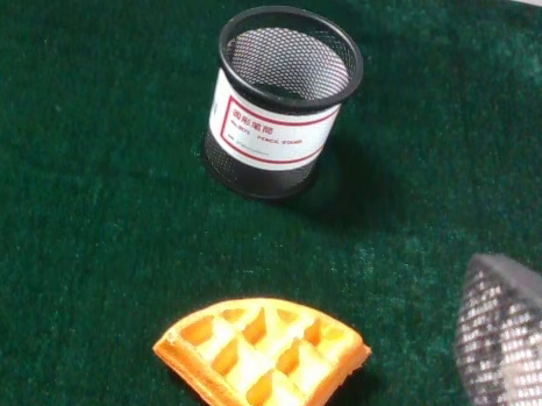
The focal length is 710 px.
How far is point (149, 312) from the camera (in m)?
0.41
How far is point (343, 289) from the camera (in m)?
0.43
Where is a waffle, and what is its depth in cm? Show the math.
Location: (264, 354)
Edges: (156, 353), (369, 353)
Size in pixels = 369 - 156 = 213 px
True size ~ 11.4 cm
Distance = focal length * true size / size in pixels = 710 * 11.4 / 213 = 38.0 cm
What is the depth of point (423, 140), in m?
0.53
